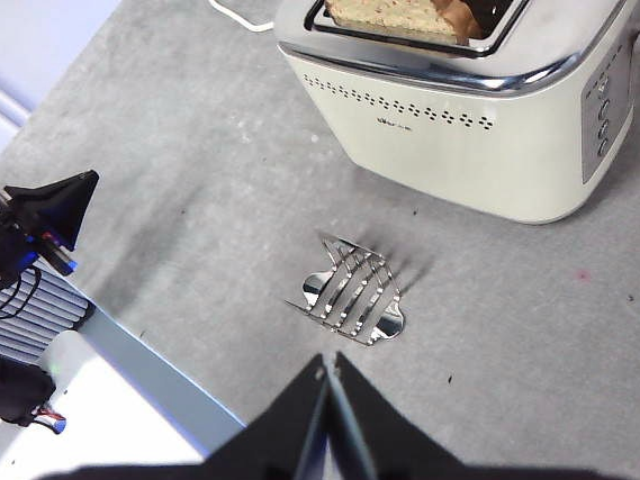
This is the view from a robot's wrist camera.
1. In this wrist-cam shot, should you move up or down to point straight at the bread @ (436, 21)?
Up
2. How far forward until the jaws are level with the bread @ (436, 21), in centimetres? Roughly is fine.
24 centimeters
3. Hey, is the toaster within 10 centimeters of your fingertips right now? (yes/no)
No
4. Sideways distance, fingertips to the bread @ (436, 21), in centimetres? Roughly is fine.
Right by 7 centimeters
